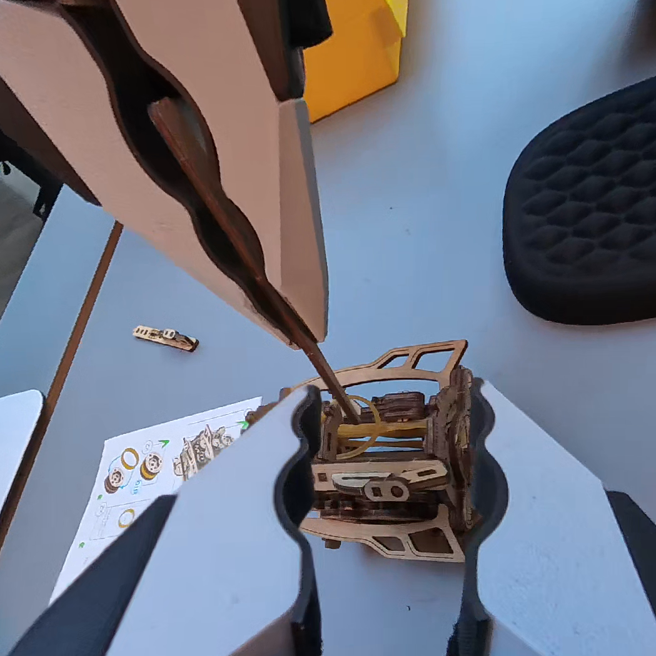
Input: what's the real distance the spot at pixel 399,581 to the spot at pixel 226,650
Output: About 6.2 in.
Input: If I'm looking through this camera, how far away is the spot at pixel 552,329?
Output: About 8.8 in.
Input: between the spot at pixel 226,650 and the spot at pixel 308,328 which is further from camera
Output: The spot at pixel 308,328.
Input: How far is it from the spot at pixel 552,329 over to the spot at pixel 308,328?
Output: About 5.0 in.
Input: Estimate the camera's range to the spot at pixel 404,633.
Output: About 7.2 in.
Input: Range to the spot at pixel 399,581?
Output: About 7.7 in.
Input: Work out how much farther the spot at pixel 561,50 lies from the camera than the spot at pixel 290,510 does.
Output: About 9.4 in.
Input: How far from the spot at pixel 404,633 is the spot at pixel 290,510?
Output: About 5.2 in.
